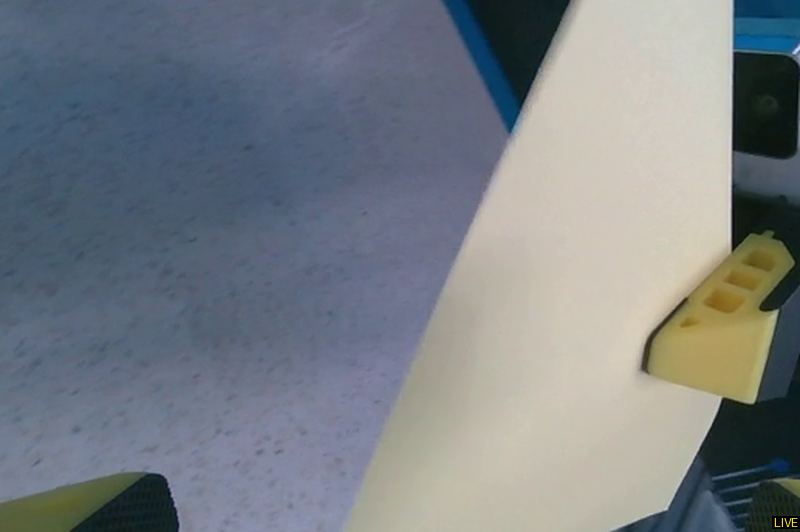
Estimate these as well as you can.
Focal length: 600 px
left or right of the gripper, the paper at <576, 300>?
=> right
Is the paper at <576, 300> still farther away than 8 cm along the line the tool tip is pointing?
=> no
